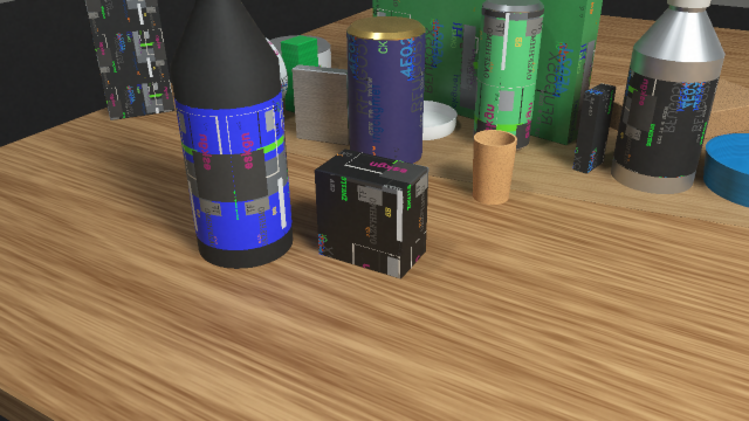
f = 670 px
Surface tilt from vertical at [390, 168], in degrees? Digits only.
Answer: 90
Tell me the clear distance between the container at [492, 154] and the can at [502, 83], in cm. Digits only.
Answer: 6.8
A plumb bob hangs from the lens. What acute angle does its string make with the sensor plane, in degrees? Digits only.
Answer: 29
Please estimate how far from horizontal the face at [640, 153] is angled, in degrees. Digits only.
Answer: 90
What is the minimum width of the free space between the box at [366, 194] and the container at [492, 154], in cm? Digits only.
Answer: 8.6
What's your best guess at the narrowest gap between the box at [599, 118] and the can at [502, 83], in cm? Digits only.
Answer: 5.3
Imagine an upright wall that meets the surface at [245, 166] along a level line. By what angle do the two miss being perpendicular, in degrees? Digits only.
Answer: 90
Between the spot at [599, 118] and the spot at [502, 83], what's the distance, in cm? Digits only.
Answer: 8.8
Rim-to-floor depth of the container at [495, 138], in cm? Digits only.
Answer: 4.6
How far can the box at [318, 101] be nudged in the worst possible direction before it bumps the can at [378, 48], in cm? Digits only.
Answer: 1.3
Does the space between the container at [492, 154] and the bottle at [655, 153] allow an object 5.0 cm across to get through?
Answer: Yes
